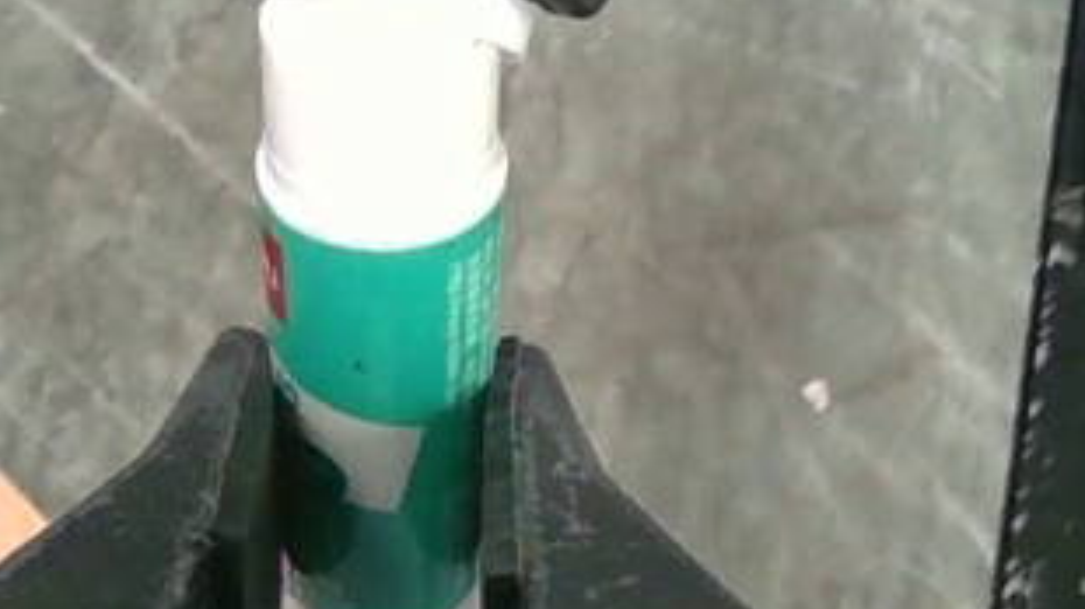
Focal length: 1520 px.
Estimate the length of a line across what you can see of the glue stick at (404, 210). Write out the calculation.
Actual size: about 1.8 cm
Endpoints: (263, 207), (497, 212)
Apparent size = sqrt((497 - 263)^2 + (212 - 207)^2) = 234 px
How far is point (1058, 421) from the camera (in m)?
0.52
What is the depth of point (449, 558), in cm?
9.0
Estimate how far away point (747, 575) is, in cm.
46.6
